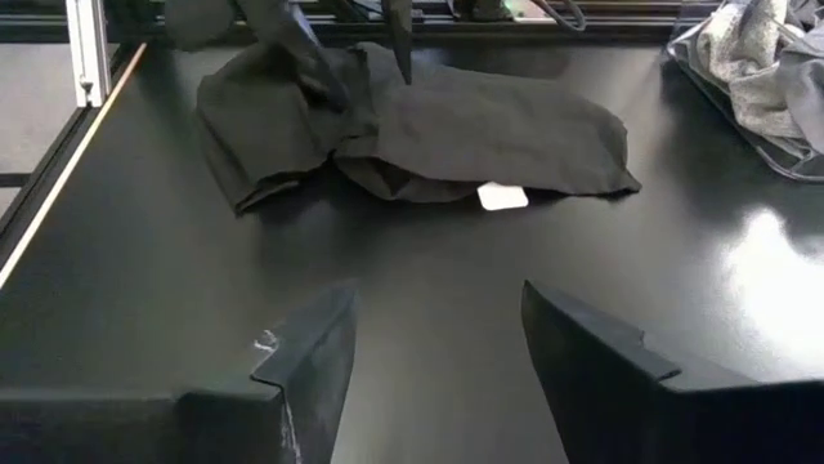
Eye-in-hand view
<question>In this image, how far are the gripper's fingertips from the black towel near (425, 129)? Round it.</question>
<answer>It measures 20 centimetres.</answer>
